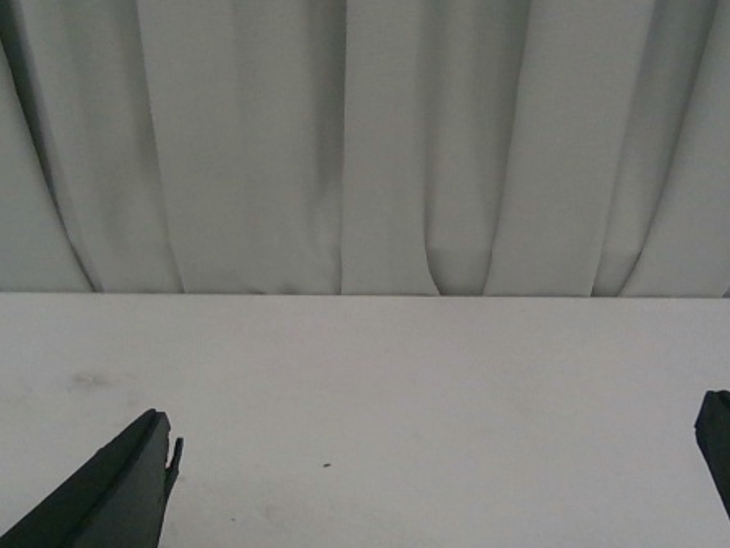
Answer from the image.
**Question:** Find the distance between the surface at (x=212, y=71) and the camera. In centimeters, please. No need to be exact. Answer in a sentence.
**Answer:** It's 46 cm away.

**Question:** depth from camera for the surface at (x=292, y=18)
In centimeters, please. No need to be exact. Answer in a sentence.
**Answer:** That's 45 cm.

**Question:** How far away from the viewer does the surface at (x=87, y=415) sit? In centimeters, please. No need to be exact. Tell me briefly.
**Answer:** Maybe 48 cm.

**Question:** Work out how far the surface at (x=453, y=545) is from the camera's viewpoint. In centimeters, please. No need to be exact. Tell me briefly.
**Answer:** Around 38 cm.

**Question:** how far apart the surface at (x=540, y=260) and the surface at (x=525, y=179)
In centimeters, please. No need to be exact. Answer in a sentence.
**Answer:** It comes to 9 cm.

**Question:** camera to the surface at (x=407, y=168) distance pls
In centimeters, please. No need to be exact. Tell me briefly.
**Answer:** Looks like 51 cm.

